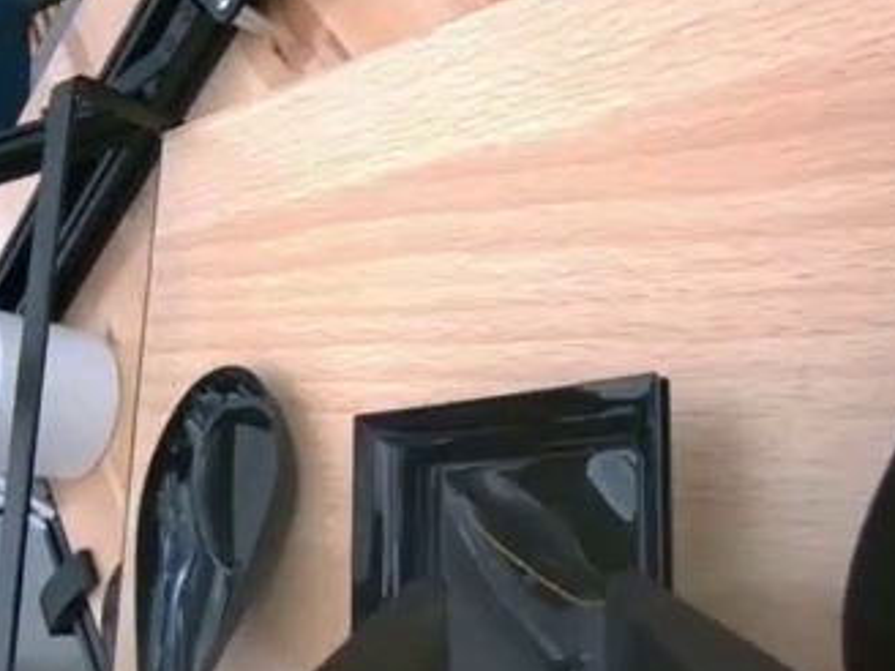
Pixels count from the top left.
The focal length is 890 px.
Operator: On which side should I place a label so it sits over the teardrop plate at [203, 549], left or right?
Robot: left
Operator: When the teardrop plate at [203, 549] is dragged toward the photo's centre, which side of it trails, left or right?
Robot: left
